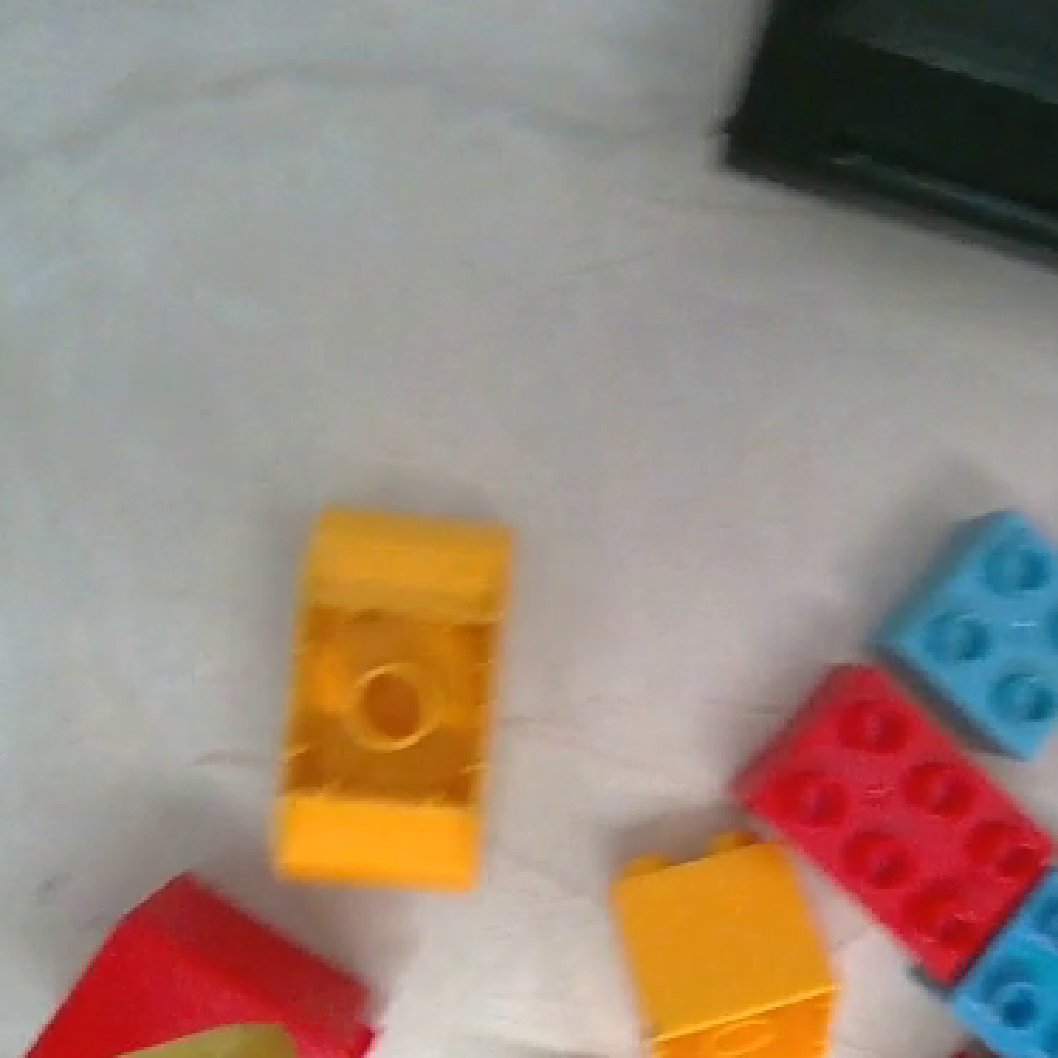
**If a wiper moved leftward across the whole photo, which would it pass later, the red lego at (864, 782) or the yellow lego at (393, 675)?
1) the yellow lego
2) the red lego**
1

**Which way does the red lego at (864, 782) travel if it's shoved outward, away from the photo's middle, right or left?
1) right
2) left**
1

